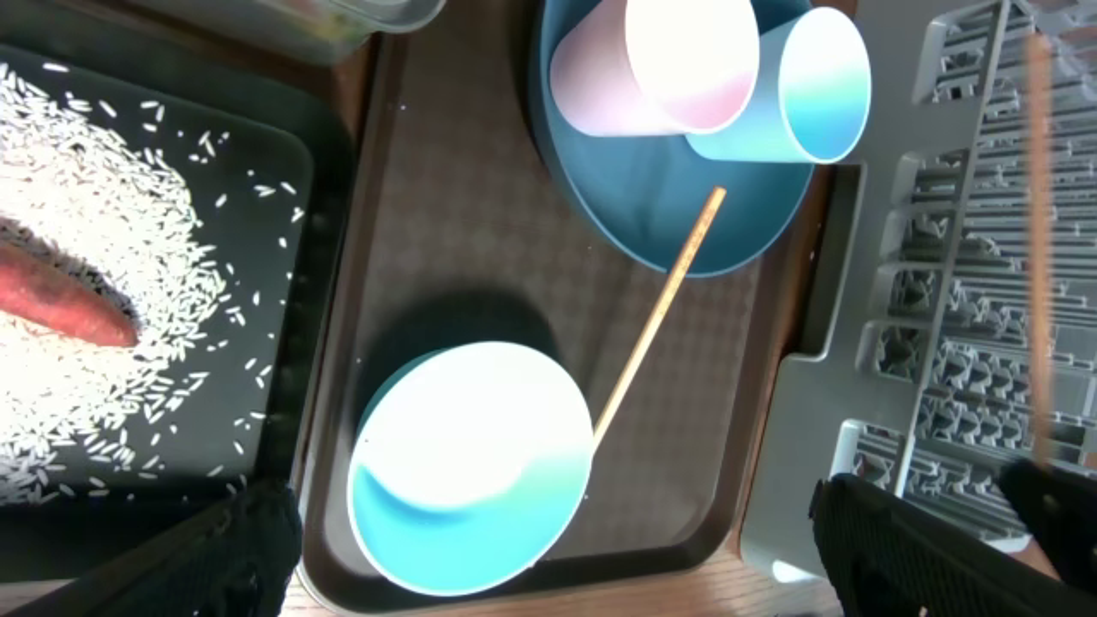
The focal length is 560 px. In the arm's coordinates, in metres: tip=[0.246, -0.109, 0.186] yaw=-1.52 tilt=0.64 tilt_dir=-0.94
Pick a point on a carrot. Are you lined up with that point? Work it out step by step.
Carrot: at (47, 299)
Going straight down, the gripper lands at: (335, 340)
Error right in the picture ≈ -0.095 m
Error up in the picture ≈ 0.024 m
Picture right, in the arm's axes = (cos(yaw), sin(yaw)) = (cos(-1.52), sin(-1.52)) = (0.051, -0.999)
Picture up, in the arm's axes = (-sin(yaw), cos(yaw)) = (0.999, 0.051)
Move = error right × picture right + error up × picture up = -0.095 × (0.051, -0.999) + 0.024 × (0.999, 0.051) = (0.019, 0.096) m
New position = tip + move = (0.246, -0.109) + (0.019, 0.096) = (0.265, -0.013) m
Distance to move = √(0.019² + 0.096²) = 0.098 m
Lined up (within 0.02 m)? 0.098 ≥ 0.02, so no
